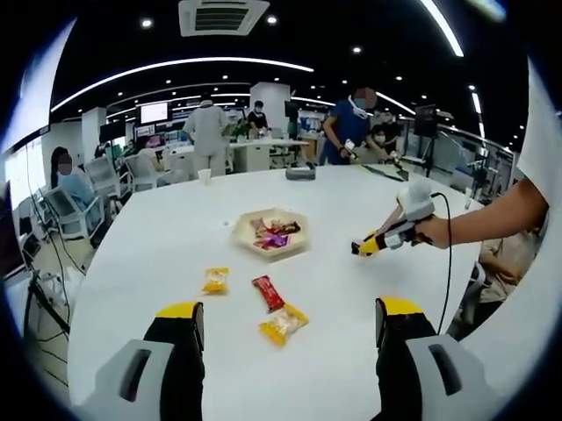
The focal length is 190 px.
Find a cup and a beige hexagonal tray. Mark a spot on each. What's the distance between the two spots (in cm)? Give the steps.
Cup: at (204, 174), depth ≈ 86.2 cm
Beige hexagonal tray: at (244, 232), depth ≈ 50.7 cm
Offset across the image ≈ 39.1 cm
Depth offset = 86.2 - 50.7 = 35.5 cm
Straight-line distance = √(offset across the image² + depth offset²) = √(39.1² + 35.5²) = 52.8 cm
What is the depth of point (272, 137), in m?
4.128
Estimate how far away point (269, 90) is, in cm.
488.2
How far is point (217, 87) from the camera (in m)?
4.869
